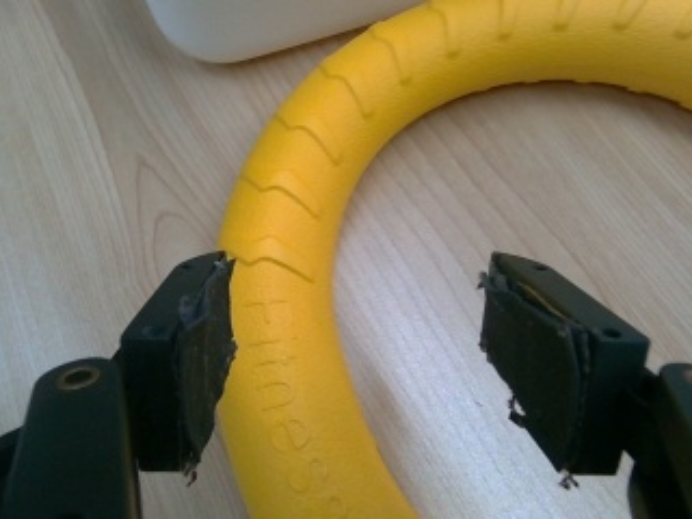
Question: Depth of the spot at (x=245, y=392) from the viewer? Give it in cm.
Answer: 12.9 centimetres.

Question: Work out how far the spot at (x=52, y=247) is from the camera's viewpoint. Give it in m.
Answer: About 0.187 metres from the camera.

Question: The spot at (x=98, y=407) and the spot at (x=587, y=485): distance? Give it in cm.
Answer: I'd say 16.4 centimetres.

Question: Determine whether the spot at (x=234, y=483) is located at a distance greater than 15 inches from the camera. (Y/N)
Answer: N

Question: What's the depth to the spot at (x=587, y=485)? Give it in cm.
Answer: The depth is 16.3 centimetres.

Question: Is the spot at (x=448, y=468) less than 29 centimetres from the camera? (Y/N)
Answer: Y

